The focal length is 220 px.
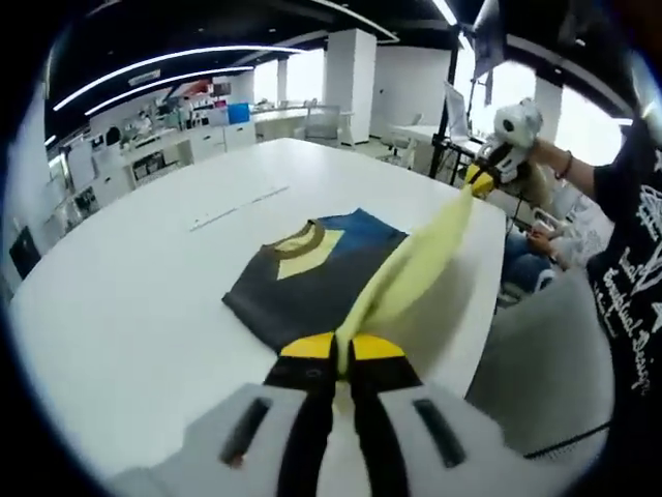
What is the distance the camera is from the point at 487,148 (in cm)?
28.6

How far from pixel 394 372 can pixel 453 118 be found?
916 millimetres

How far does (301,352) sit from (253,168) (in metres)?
0.780

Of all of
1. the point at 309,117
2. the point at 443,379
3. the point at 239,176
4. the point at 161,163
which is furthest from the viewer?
the point at 161,163

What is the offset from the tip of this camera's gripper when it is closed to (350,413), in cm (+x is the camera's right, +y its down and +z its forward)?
(1.4, 13.2, 5.7)

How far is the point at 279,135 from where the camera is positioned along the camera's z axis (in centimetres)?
295.9

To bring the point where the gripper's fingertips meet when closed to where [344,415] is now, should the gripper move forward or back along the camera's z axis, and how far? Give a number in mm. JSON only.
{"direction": "forward", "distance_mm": 55}

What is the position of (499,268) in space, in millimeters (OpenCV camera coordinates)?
(339, 55, 372)

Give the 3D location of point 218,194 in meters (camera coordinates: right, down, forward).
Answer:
(-0.357, -0.144, 0.565)

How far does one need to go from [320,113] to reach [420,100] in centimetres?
289.9

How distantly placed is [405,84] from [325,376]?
5642 mm

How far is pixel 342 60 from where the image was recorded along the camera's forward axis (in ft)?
11.246

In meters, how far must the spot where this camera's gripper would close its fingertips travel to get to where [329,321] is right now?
0.160

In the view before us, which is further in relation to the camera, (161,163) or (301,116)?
(161,163)

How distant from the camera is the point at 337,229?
0.438m

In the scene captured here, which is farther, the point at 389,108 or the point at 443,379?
the point at 389,108

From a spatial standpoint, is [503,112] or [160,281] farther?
[160,281]

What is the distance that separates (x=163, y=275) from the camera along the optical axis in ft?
1.004

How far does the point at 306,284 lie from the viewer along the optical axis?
32.3 cm

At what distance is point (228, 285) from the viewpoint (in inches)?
12.30

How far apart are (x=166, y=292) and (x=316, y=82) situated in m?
6.181

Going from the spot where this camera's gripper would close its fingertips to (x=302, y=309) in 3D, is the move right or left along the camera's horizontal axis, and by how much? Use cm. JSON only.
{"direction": "left", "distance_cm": 4.8}

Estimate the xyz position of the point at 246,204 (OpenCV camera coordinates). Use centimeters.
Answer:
(-23.7, -9.8, 51.7)

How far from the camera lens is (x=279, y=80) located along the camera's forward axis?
511.8cm

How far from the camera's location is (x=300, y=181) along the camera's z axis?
0.638m

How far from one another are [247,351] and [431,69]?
5557mm

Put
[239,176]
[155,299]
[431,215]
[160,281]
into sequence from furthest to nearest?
1. [239,176]
2. [431,215]
3. [160,281]
4. [155,299]
